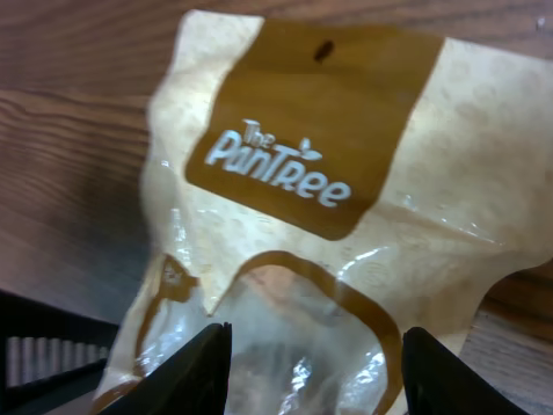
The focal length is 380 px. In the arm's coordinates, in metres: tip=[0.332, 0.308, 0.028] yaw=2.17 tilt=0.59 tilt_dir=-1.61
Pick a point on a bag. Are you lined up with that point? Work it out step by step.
Bag: at (375, 151)
Going straight down, the gripper lands at: (349, 319)
Error right in the picture: about 0.006 m
Error up in the picture: about 0.049 m
Picture right, in the arm's axes = (cos(yaw), sin(yaw)) = (cos(2.17), sin(2.17)) = (-0.564, 0.826)
Picture up, in the arm's axes = (-sin(yaw), cos(yaw)) = (-0.826, -0.564)
Move = error right * picture right + error up * picture up = 0.006 * (-0.564, 0.826) + 0.049 * (-0.826, -0.564) = (-0.044, -0.023) m
Target = tip + move = (0.332, 0.308) + (-0.044, -0.023) = (0.288, 0.285) m
Distance to move = sqrt((-0.044)^2 + (-0.023)^2) = 0.050 m
Lined up (within 0.02 m)? 0.050 >= 0.02, so no
